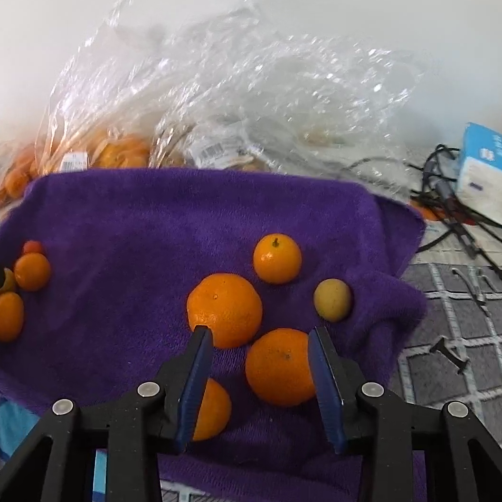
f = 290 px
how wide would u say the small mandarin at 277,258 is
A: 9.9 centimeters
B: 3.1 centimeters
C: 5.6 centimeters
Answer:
B
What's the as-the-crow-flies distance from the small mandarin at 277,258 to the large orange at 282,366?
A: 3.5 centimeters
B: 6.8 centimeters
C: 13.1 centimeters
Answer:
B
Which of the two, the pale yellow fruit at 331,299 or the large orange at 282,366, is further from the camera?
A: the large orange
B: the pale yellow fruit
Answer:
B
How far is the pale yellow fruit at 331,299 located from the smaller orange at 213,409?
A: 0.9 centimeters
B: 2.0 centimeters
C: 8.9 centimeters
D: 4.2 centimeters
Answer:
C
